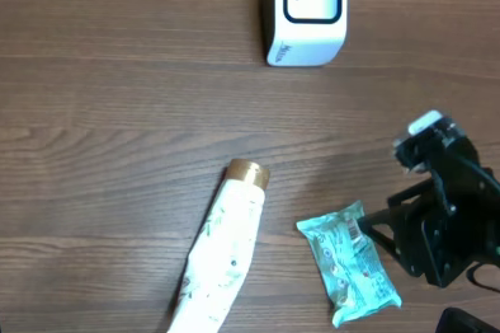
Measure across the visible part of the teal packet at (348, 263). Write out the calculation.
True size ~ 12.1 cm
Edges: (330, 214), (368, 314)
Apparent size = sqrt((368 - 330)**2 + (314 - 214)**2) = 107 px
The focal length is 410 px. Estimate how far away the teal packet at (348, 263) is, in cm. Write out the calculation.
Depth = focal length * true size / apparent size = 410 * 12.1 / 107 = 46.4 cm
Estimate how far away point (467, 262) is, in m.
0.337
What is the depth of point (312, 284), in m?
0.482
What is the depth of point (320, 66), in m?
0.541
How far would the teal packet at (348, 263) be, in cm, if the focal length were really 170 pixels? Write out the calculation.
Depth = focal length * true size / apparent size = 170 * 12.1 / 107 = 19.2 cm
